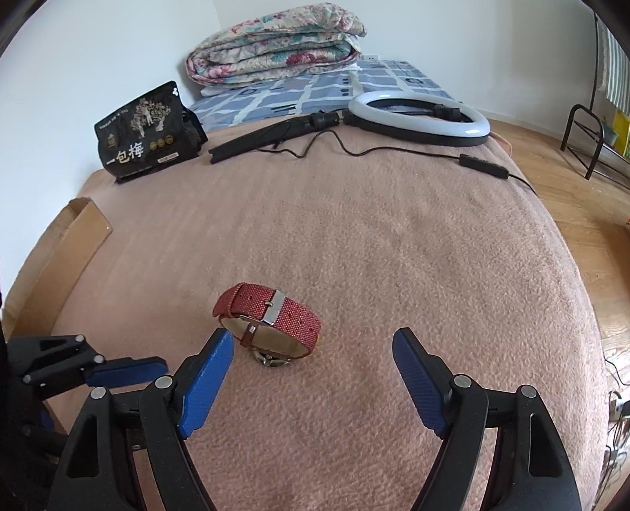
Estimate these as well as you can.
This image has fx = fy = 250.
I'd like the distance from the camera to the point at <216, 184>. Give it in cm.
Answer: About 29.9 cm from the camera.
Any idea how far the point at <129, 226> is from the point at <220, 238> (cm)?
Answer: roughly 18.1 cm
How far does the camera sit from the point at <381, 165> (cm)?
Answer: Its depth is about 27.0 cm.
